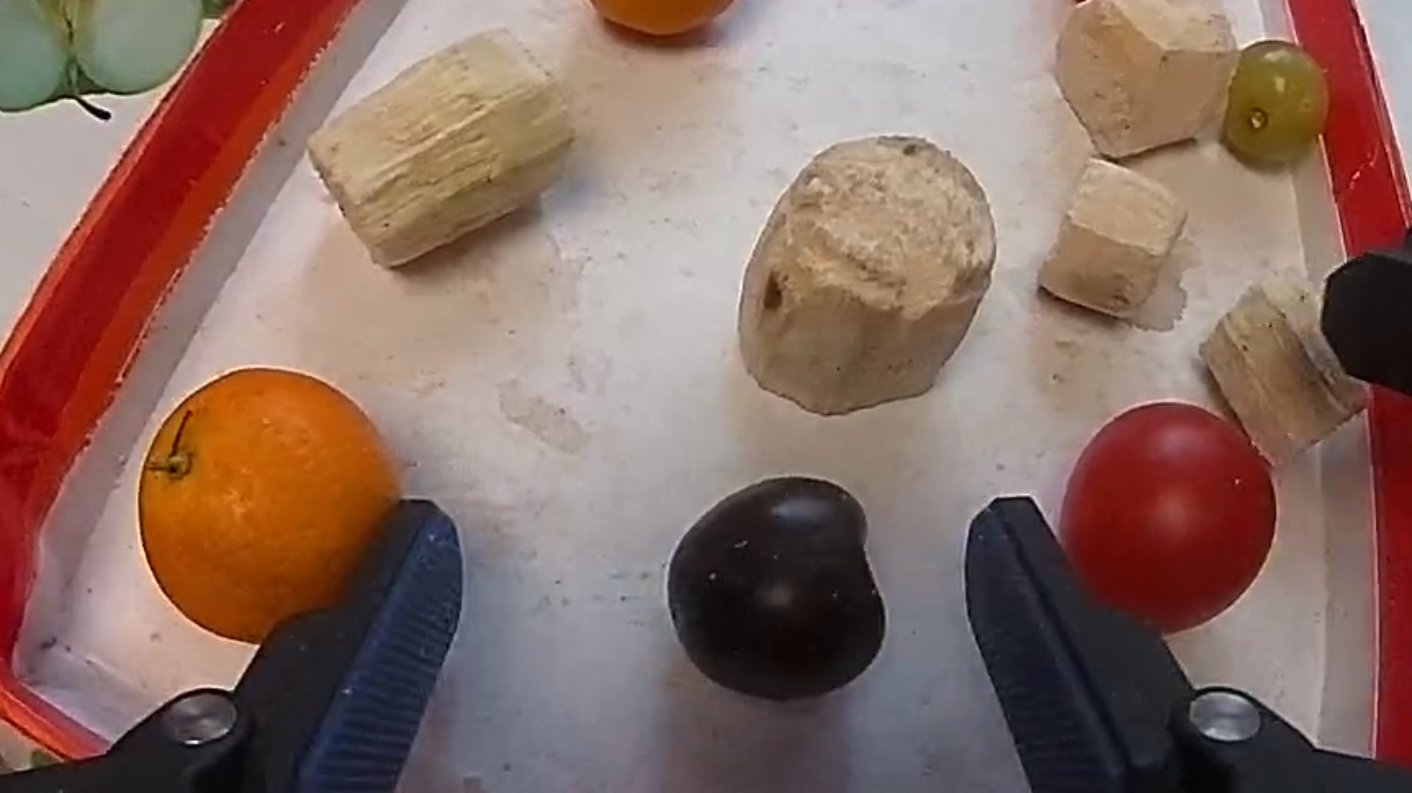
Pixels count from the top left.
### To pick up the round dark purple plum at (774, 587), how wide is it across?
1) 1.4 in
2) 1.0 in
2

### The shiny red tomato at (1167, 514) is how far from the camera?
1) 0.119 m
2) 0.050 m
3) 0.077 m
1

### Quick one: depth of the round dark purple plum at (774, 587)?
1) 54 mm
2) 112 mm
2

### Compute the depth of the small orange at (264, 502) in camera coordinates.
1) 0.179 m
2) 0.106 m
2

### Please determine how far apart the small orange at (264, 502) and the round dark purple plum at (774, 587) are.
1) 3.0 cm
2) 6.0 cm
2

